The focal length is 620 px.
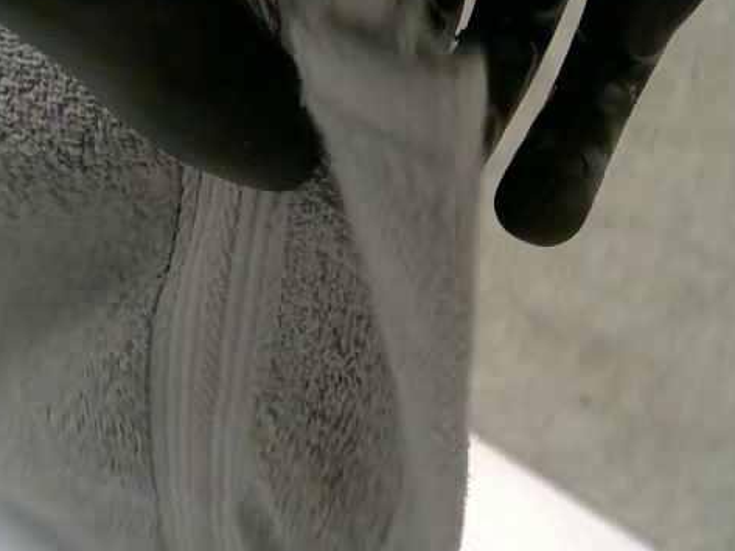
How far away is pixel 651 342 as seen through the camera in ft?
2.074

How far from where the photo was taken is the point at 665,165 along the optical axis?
0.601m

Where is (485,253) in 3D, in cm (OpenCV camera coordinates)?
(13.1, -2.5, 68.8)

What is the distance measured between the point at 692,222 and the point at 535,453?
0.983ft

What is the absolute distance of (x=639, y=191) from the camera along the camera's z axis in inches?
24.16

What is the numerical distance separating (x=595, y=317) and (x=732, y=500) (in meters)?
0.221

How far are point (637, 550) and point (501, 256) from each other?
33.5 centimetres

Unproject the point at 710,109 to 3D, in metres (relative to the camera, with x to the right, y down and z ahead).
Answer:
(0.325, -0.158, 0.579)

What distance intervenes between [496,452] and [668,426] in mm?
182

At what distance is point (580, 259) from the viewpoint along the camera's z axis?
0.646 m

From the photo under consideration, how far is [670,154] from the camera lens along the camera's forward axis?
598 mm

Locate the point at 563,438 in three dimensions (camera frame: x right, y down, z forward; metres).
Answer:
(0.214, 0.178, 0.684)

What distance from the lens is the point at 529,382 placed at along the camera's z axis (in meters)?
0.690

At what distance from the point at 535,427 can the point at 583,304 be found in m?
0.150

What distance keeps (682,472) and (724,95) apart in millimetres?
377

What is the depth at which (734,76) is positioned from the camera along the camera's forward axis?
0.567 m

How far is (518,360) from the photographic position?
2.266 ft

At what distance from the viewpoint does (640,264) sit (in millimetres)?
624
